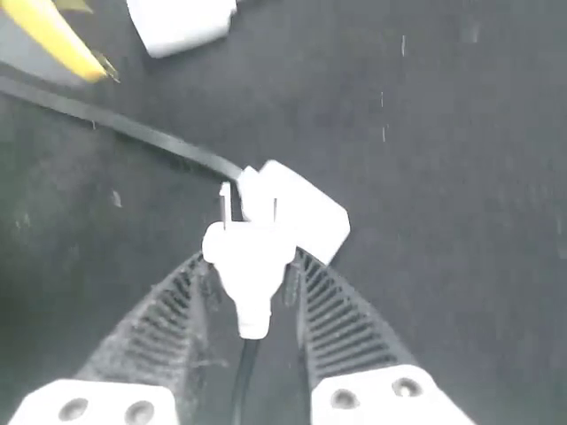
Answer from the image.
### Estimate the distance from the camera to the socket near (306, 217).
about 198 millimeters

### Estimate the distance from the camera to the white plug near (250, 274).
about 117 millimeters

### Estimate the distance from the camera to the surface at (400, 242).
about 225 millimeters

### Estimate the distance from the camera to the surface at (368, 331).
about 90 millimeters

### Estimate the distance from the camera to the surface at (369, 65).
about 248 millimeters

